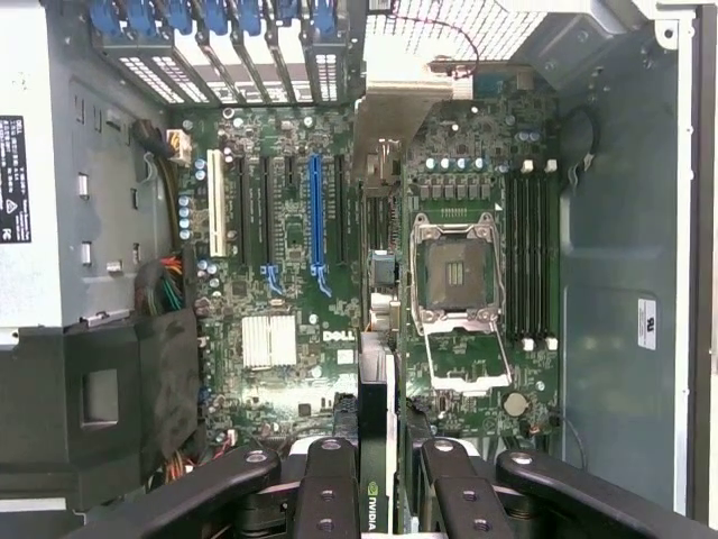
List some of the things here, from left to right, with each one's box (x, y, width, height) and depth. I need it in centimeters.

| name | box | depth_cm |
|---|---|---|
| green motherboard | [181, 77, 379, 370] | 37.0 |
| black memory slot | [233, 157, 18, 108] | 36.3 |
| black memory slot | [259, 157, 15, 107] | 36.3 |
| blue expansion slot | [309, 154, 23, 144] | 35.9 |
| black memory slot | [334, 155, 14, 109] | 36.8 |
| black memory slot | [505, 176, 12, 164] | 37.3 |
| black memory slot | [519, 175, 13, 161] | 37.5 |
| black memory slot | [530, 175, 12, 162] | 37.2 |
| black memory slot | [534, 175, 12, 163] | 37.2 |

